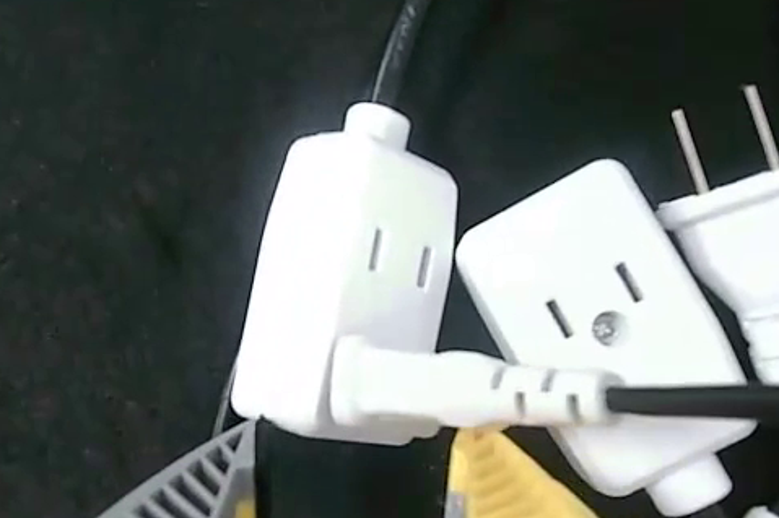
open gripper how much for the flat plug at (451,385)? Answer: 1.1 cm
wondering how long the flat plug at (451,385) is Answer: 4.1 cm
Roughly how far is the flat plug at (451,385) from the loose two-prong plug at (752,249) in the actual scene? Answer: 6.1 cm
